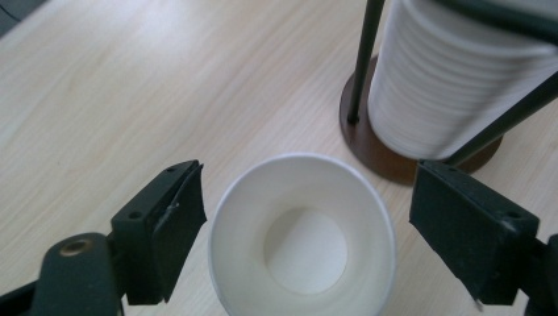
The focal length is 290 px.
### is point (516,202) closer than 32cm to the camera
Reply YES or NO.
YES

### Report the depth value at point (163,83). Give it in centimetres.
approximately 24.0cm

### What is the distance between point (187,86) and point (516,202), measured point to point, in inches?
approximately 9.8in

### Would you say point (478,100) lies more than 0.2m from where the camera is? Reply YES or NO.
NO

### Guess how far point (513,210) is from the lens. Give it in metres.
approximately 0.064m

